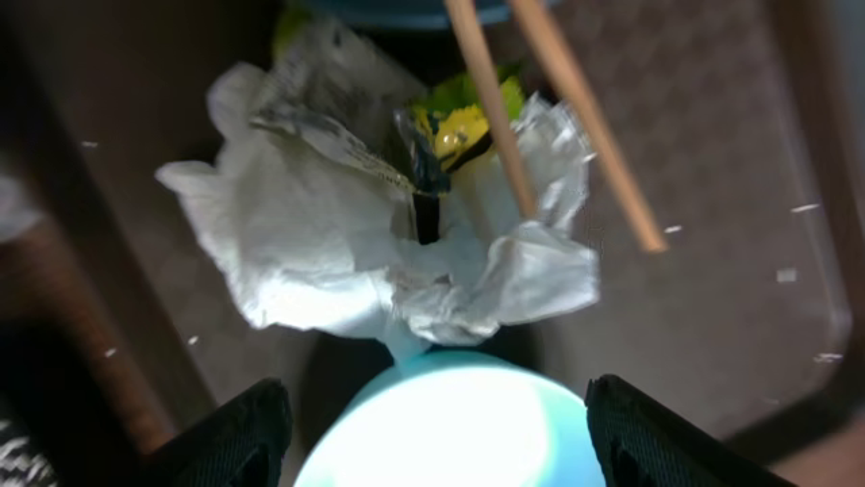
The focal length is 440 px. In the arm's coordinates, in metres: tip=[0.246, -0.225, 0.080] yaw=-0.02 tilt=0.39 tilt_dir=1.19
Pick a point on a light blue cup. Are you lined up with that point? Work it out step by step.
Light blue cup: pixel (457, 420)
Where the gripper would land: (409, 330)
Gap right in the image ≈ 0.023 m
Gap up in the image ≈ -0.047 m
Image right, in the arm's axes = (cos(yaw), sin(yaw)) = (cos(-0.02), sin(-0.02)) = (1.000, -0.020)
Image up, in the arm's axes = (-sin(yaw), cos(yaw)) = (0.020, 1.000)
Move = gap right · image right + gap up · image up = 0.023 · (1.000, -0.020) + (-0.047) · (0.020, 1.000) = (0.022, -0.047) m
Goal = tip + move = (0.246, -0.225) + (0.022, -0.047) = (0.268, -0.272) m
Distance to move = √(0.022² + (-0.047)²) = 0.052 m
Lined up (within 0.02 m)? 0.052 ≥ 0.02, so no
